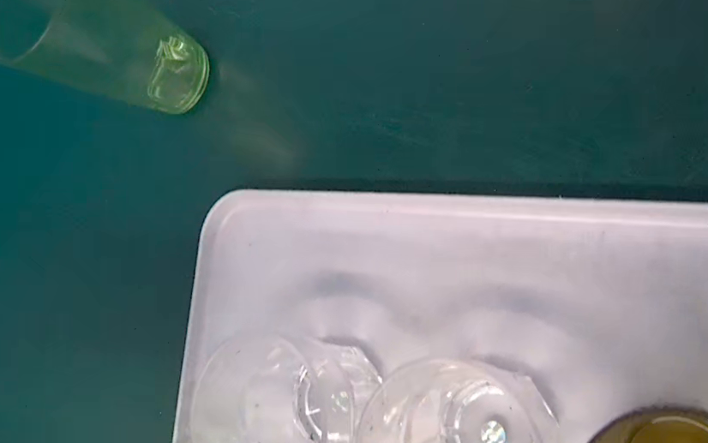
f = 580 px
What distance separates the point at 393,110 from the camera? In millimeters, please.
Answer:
roughly 380 mm
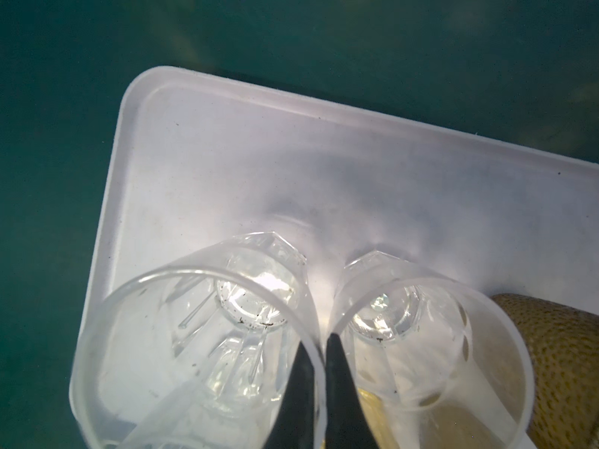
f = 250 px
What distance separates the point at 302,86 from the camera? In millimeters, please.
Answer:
roughly 187 mm
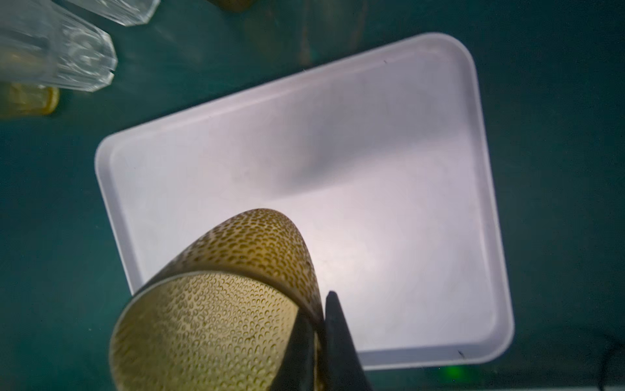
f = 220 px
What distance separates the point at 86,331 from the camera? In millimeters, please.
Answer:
roughly 287 mm
